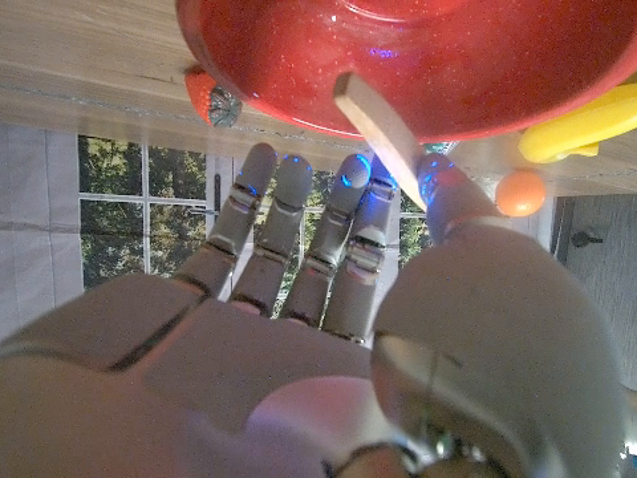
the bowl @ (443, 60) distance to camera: 17 centimeters
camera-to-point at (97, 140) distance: 63 centimeters
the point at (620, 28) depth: 9 centimeters
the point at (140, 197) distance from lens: 65 centimeters
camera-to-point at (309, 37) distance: 17 centimeters
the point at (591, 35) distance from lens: 11 centimeters
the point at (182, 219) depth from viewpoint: 67 centimeters
